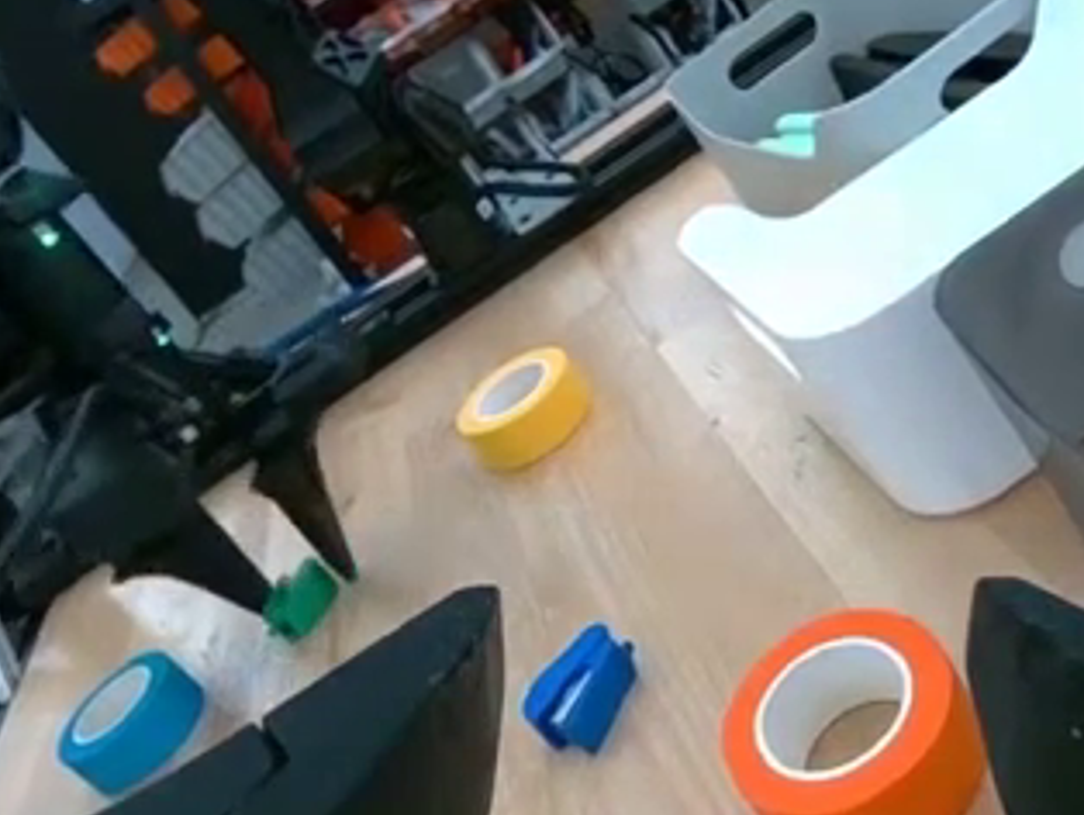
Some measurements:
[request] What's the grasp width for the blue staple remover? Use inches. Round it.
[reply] 1 in
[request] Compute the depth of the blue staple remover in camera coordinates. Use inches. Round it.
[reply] 14 in
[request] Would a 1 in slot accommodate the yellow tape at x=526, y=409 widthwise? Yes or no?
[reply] no
